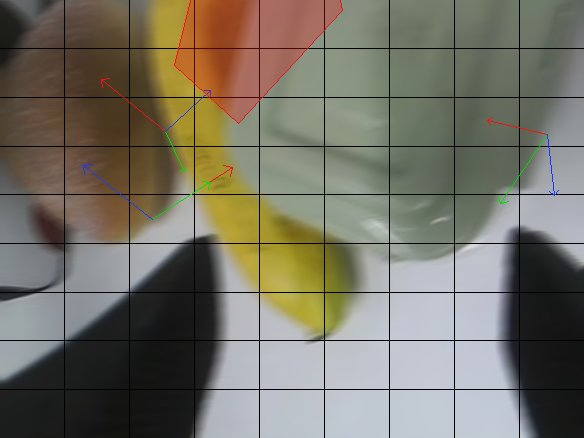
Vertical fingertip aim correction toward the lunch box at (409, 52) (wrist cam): Up
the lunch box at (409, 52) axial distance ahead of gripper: 7.3 centimetres
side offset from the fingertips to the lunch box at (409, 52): 1.5 centimetres to the right
